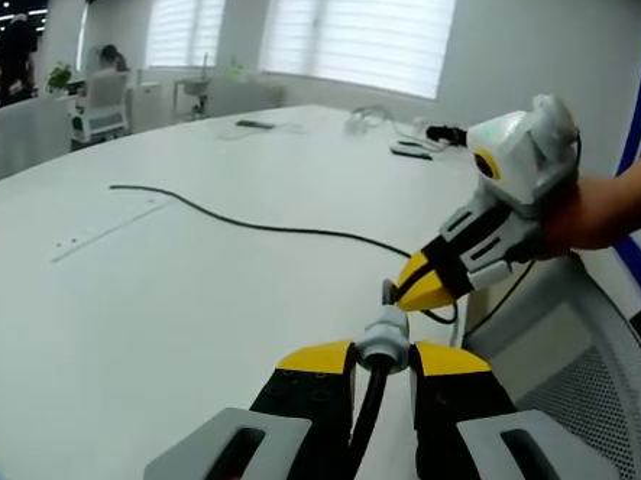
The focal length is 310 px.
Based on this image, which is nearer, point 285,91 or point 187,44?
point 285,91

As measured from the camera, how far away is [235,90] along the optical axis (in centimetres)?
163.7

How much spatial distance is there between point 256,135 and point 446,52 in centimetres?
169.4

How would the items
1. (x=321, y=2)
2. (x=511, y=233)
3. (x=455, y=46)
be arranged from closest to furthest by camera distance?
(x=511, y=233), (x=455, y=46), (x=321, y=2)

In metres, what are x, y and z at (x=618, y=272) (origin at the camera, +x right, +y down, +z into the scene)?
(1.835, 0.281, 1.241)

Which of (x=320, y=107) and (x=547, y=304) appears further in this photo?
(x=320, y=107)

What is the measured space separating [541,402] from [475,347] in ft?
0.422

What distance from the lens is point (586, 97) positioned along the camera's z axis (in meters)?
1.364

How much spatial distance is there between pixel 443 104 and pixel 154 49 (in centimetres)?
418.2

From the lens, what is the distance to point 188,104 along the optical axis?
298.7 cm

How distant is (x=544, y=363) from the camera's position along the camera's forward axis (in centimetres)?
22.2

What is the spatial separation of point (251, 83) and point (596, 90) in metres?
2.429

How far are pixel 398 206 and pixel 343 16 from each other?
234.9 cm

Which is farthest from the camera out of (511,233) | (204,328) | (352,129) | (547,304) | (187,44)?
(187,44)

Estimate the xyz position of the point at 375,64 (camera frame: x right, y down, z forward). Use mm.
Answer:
(410, -1455, 2217)

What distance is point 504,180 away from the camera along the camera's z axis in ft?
0.618

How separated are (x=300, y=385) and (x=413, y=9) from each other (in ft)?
8.706

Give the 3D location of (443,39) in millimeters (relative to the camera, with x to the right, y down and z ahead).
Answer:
(891, -1543, 1851)

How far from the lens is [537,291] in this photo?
26.2 centimetres

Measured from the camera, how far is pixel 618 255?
1.262 metres

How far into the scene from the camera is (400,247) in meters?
0.532

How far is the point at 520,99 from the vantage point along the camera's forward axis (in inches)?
66.11

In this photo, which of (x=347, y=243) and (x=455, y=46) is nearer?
(x=347, y=243)
